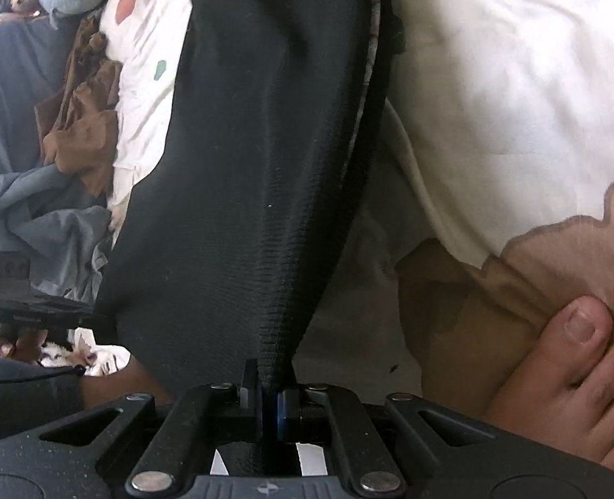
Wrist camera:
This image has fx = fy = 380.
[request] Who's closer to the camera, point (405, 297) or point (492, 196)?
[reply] Point (492, 196).
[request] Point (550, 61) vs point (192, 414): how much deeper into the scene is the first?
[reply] About 0.053 meters.
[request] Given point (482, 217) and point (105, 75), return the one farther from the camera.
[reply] Point (105, 75).
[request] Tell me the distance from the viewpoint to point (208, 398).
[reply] About 0.089 meters.
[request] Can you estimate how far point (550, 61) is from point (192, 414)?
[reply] About 0.185 meters.
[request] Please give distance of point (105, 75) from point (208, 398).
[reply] About 0.773 meters.
